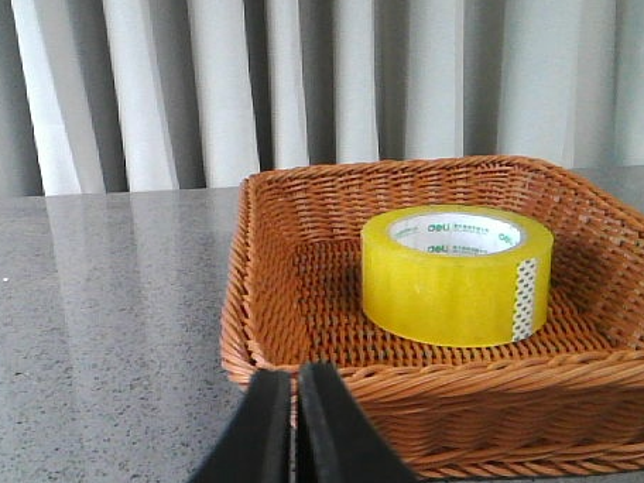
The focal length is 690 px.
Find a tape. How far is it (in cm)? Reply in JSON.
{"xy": [455, 274], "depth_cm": 37.3}
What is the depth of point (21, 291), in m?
0.527
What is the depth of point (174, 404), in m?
0.367
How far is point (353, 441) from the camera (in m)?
0.085
